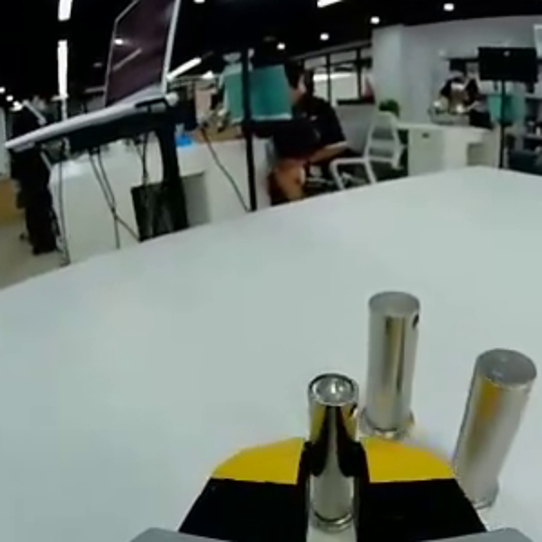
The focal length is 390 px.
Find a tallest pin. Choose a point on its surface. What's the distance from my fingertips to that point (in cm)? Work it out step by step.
Where the fingertips would meet: at (323, 446), depth ≈ 12.5 cm
Tallest pin: at (390, 359), depth ≈ 14.1 cm
Ahead = object depth − fingertip depth = 14.1 − 12.5 = 1.6 cm
Right of the fingertips ≈ 2.6 cm
Down from the fingertips ≈ -2.8 cm
Straight-line distance = √(ahead² + right² + down²) = √(1.6² + 2.6² + (-2.8)²) = 4.1 cm
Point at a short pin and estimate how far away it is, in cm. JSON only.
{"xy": [332, 435], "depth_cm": 10.3}
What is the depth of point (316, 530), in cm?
11.7
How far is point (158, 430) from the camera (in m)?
0.16
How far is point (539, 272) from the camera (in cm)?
30.3
